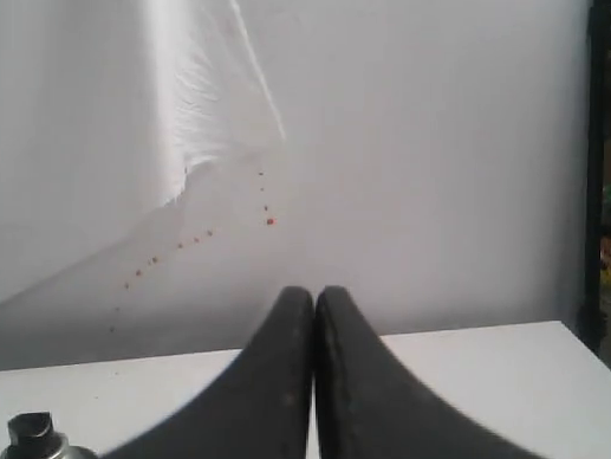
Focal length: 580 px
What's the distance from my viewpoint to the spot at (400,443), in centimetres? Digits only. 6.4
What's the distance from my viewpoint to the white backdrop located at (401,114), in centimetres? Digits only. 74.8
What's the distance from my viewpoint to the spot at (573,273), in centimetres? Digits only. 80.5
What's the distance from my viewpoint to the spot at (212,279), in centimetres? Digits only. 81.7
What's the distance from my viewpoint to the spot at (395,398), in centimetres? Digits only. 7.6
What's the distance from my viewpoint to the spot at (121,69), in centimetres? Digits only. 71.9
